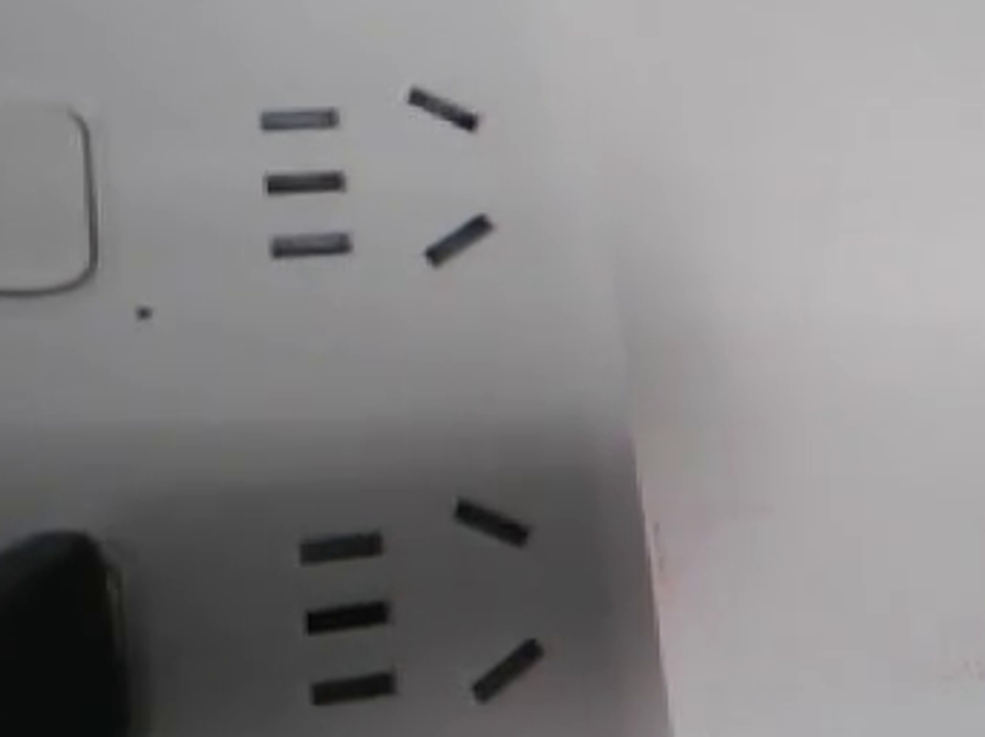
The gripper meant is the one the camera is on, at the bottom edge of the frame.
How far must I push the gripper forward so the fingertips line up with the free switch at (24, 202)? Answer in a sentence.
In the gripper's forward direction, the gap from the tips to the free switch at (24, 202) measures 1.8 centimeters.
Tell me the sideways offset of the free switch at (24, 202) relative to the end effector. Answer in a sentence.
Centering the tool tip on the free switch at (24, 202) calls for a sideways translation of 4.9 centimeters left.
